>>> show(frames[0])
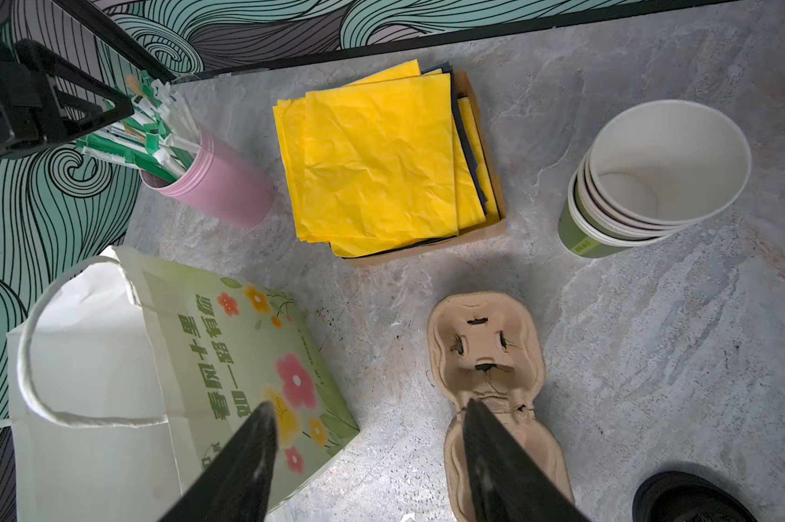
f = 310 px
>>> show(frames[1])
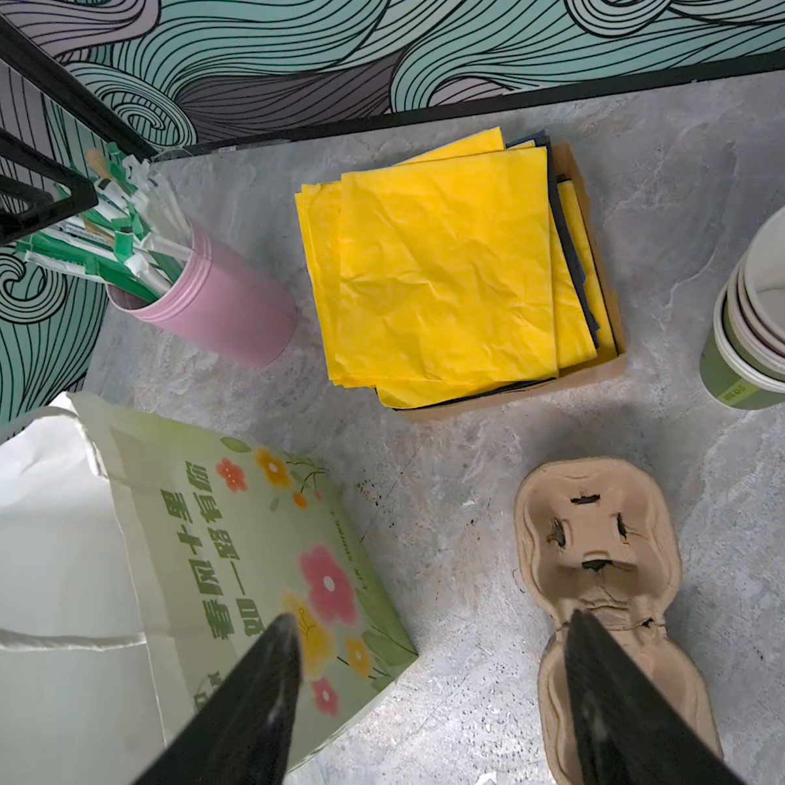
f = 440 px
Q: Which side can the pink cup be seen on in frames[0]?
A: left
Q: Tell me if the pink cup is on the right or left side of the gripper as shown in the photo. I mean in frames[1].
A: left
